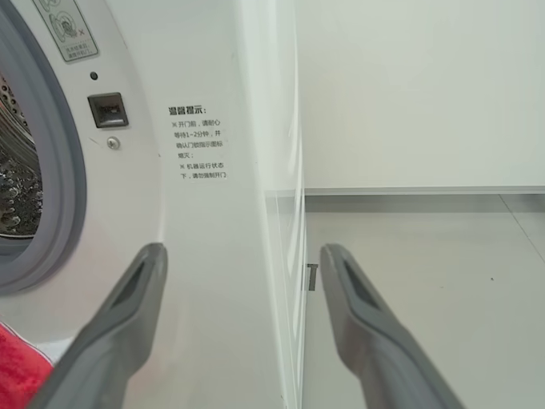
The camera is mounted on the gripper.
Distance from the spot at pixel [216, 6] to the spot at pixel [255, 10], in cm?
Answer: 2.4cm.
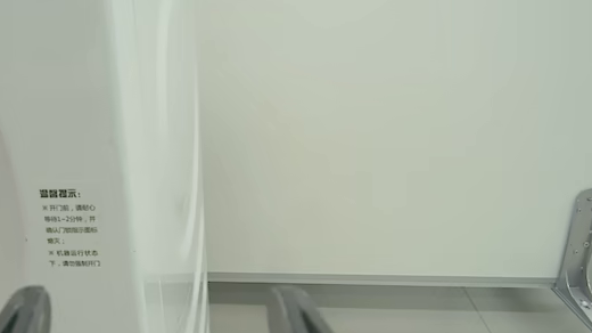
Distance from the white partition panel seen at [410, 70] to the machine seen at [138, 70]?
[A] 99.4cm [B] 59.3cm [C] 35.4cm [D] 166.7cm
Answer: B
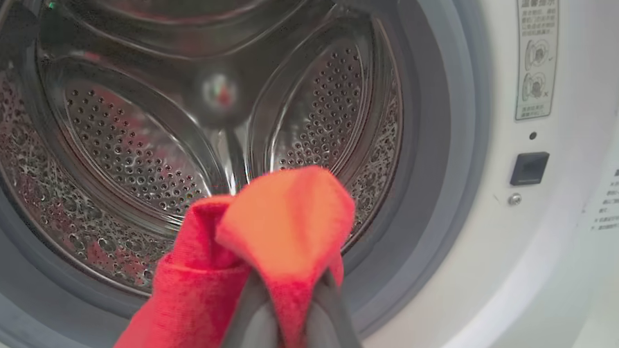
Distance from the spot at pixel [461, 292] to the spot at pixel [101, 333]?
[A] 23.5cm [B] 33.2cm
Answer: A
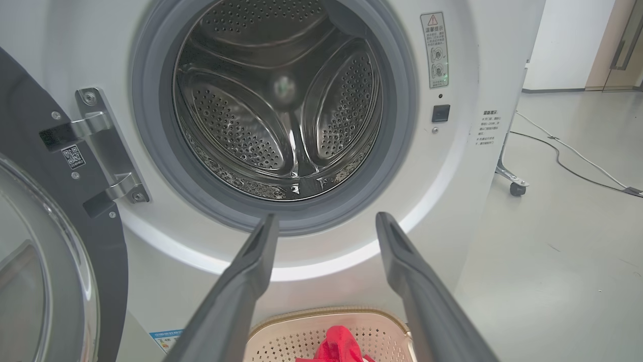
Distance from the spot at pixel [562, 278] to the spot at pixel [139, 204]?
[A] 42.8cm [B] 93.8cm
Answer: B
